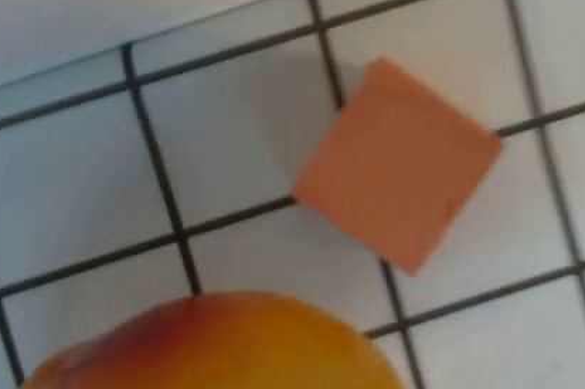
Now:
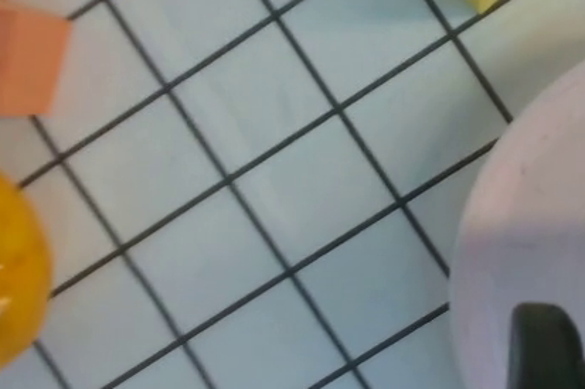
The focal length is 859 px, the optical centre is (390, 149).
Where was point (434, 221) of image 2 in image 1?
out of view
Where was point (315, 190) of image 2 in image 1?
out of view
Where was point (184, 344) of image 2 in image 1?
out of view
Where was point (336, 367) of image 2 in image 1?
out of view
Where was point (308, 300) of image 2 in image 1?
out of view
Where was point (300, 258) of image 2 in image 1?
out of view
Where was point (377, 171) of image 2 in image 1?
out of view
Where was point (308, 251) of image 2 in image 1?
out of view
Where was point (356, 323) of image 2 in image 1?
out of view
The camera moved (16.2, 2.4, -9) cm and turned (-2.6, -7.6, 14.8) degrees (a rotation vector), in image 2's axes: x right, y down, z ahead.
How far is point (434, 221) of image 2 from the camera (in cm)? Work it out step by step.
Same point in image 1: out of view, so can't triangulate
Depth ≈ 30.5 cm
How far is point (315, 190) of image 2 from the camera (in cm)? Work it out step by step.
Same point in image 1: out of view, so can't triangulate
Depth ≈ 31.3 cm
